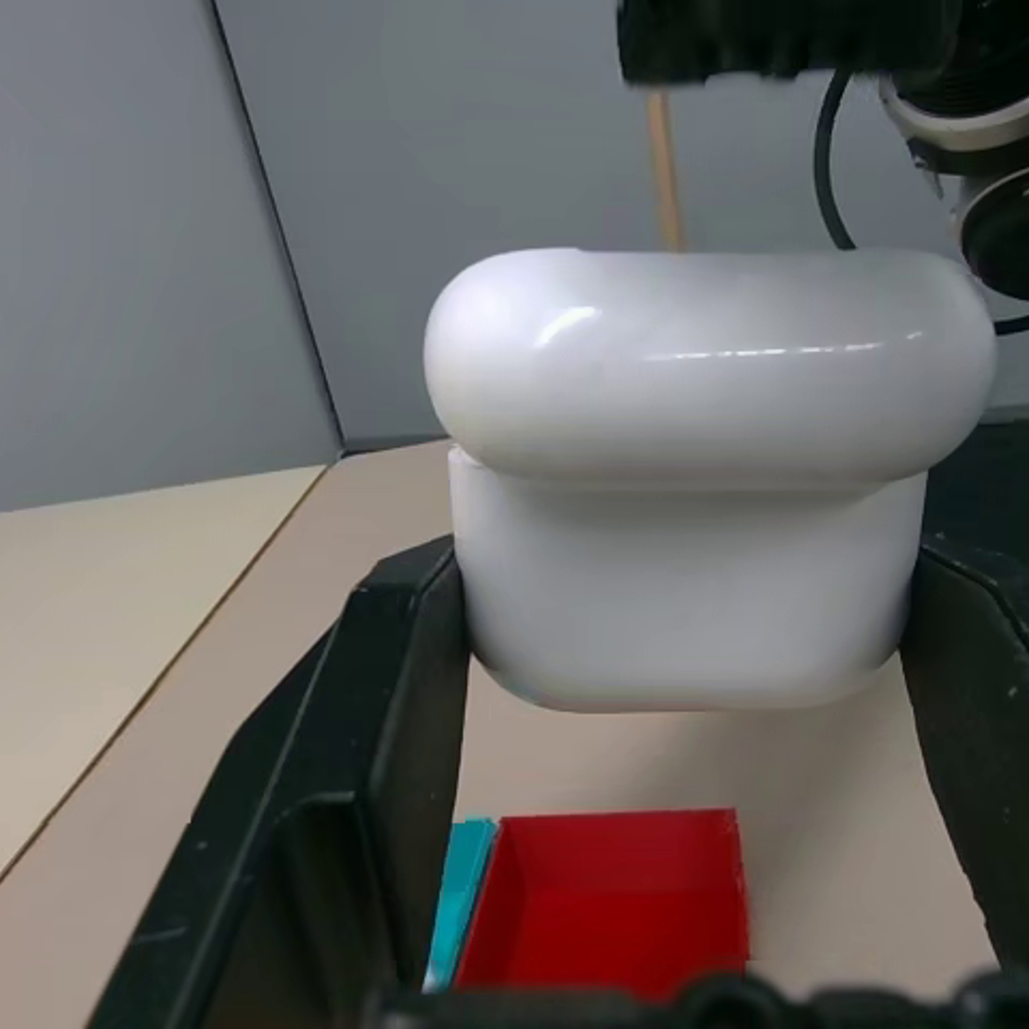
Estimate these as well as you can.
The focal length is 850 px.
(1) Find the true width of the white case.
A. 7 inches
B. 4 inches
C. 1 inch
D. 2 inches
Solution: D. 2 inches
(2) In this picture, how far from the camera is the white case?
A. 3 inches
B. 2 inches
Solution: A. 3 inches
